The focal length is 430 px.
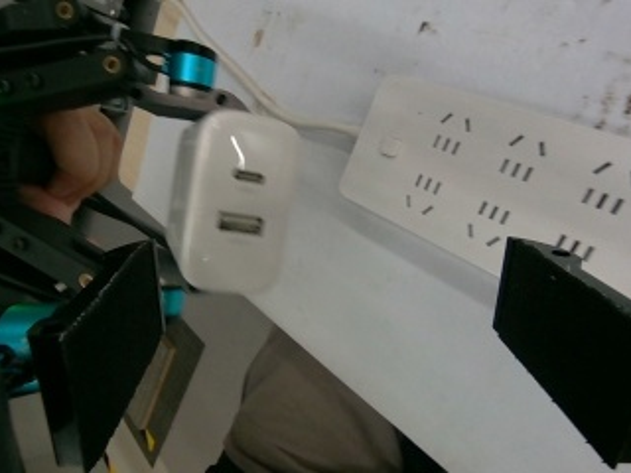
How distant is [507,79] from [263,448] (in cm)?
46.4

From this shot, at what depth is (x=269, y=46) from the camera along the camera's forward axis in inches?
15.25

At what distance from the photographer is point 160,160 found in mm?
491

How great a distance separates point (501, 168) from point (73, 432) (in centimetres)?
23.5

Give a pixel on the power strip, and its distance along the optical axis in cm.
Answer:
[557, 178], 22.5 cm

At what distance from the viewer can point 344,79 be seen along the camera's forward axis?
33.9cm

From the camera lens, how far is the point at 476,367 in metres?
0.274

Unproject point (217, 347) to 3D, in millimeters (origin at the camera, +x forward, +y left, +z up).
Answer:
(1321, 307, -349)

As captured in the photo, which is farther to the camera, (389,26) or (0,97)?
(389,26)

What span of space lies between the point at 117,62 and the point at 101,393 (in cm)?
11.0

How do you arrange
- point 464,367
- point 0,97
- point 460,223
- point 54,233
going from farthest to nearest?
point 464,367, point 460,223, point 54,233, point 0,97

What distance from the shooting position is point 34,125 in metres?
0.175

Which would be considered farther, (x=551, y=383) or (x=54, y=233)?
(x=54, y=233)

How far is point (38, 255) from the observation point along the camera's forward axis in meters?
0.146

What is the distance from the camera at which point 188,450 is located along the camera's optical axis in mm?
1404

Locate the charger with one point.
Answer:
(233,202)

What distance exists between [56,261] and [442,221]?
8.00 inches

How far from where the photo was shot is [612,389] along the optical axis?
0.244 ft

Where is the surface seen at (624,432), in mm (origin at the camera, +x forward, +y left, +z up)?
(72, -49, -31)
